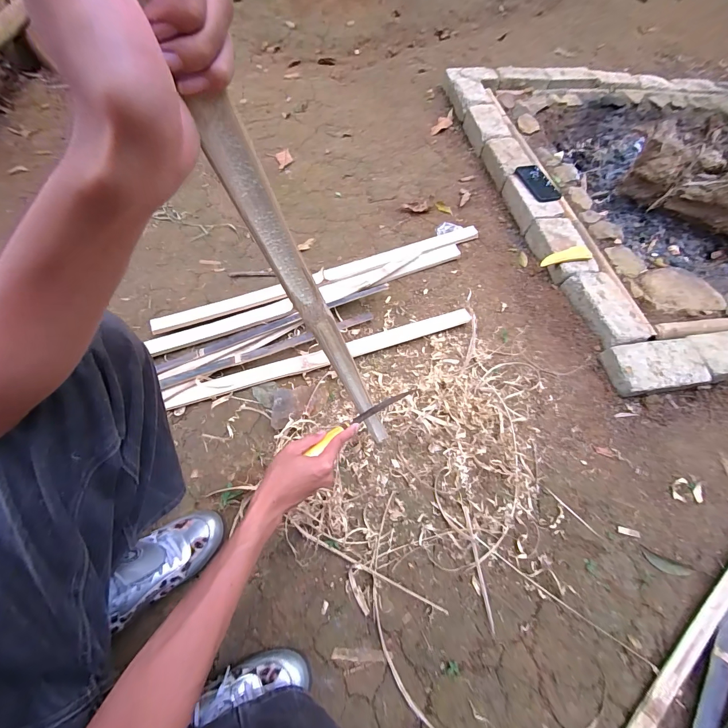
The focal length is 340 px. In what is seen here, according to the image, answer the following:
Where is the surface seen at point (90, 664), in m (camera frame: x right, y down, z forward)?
(-0.263, 0.289, 0.330)

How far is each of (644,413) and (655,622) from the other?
38.0 centimetres

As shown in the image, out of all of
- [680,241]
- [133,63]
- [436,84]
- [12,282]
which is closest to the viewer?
[133,63]

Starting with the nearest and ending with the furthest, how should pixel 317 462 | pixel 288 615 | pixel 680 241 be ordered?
pixel 317 462, pixel 288 615, pixel 680 241

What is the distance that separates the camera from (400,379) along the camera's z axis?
75.1 cm

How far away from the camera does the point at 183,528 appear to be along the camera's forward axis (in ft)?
1.853

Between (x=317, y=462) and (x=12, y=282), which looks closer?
(x=12, y=282)

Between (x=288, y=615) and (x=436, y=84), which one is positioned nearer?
(x=288, y=615)

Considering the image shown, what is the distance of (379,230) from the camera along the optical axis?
1026 millimetres

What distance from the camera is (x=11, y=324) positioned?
20.1 cm

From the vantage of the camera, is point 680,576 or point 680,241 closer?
point 680,576

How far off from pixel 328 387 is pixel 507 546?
1.456 feet

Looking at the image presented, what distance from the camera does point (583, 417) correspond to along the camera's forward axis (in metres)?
0.723

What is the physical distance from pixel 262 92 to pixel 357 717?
6.302 ft

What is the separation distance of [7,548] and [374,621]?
0.470m

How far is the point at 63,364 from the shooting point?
23.6 centimetres

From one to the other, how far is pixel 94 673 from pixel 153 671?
90 mm

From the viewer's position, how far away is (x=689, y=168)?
3.457ft

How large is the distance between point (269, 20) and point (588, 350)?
221.7 cm

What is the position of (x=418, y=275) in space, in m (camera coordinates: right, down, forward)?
(0.149, -0.241, 0.934)

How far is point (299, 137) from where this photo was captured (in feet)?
4.171

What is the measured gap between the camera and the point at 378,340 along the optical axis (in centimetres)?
79.5

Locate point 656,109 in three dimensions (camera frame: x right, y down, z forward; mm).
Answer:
(1219, -1061, 1430)
